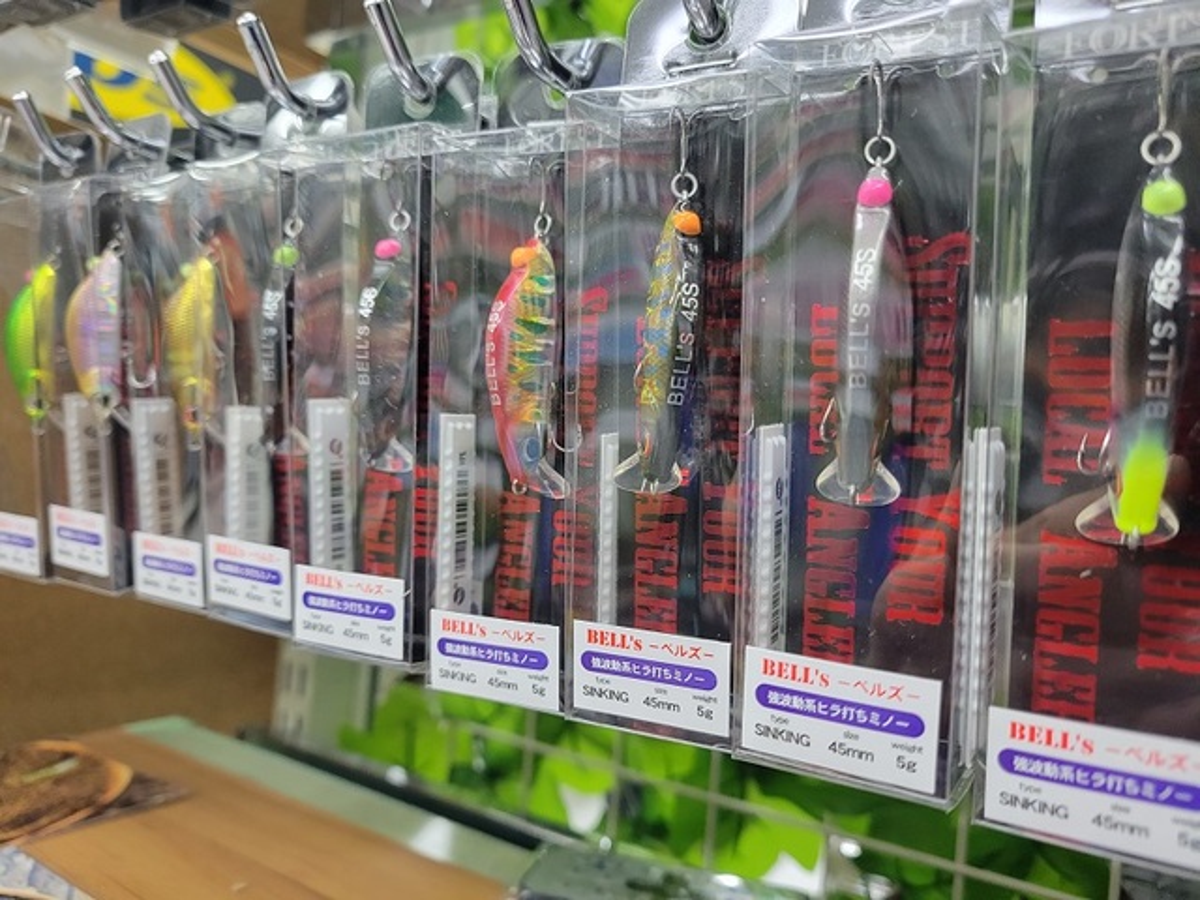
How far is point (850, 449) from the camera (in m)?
0.123
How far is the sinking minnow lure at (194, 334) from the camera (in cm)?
22.6
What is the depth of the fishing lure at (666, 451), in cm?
15.3
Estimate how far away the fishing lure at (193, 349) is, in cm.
22.6
